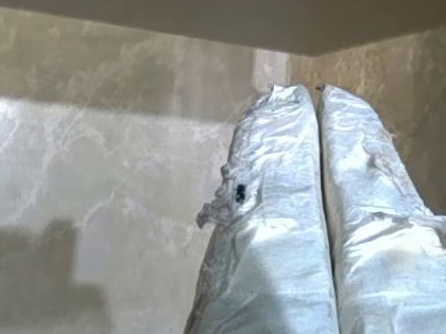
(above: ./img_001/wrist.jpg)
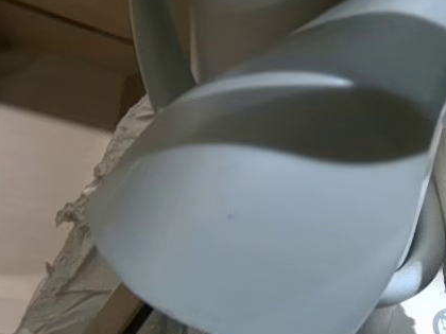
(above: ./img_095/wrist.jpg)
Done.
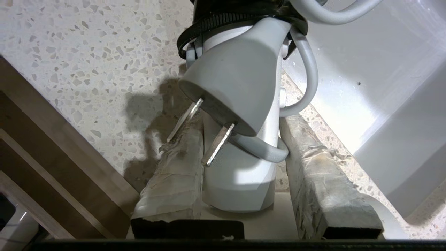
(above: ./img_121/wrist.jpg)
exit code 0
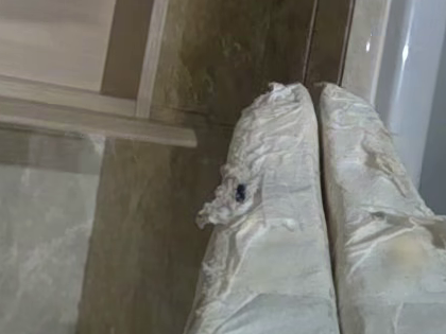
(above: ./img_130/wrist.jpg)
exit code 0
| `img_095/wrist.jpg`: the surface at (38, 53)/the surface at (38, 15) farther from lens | The surface at (38, 53) |
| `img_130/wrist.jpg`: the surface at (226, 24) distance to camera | 0.87m |
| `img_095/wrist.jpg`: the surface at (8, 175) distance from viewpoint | 0.85m |
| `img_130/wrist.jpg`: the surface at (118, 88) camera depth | 0.83m |
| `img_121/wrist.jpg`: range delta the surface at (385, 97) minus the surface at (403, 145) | 0.05m |
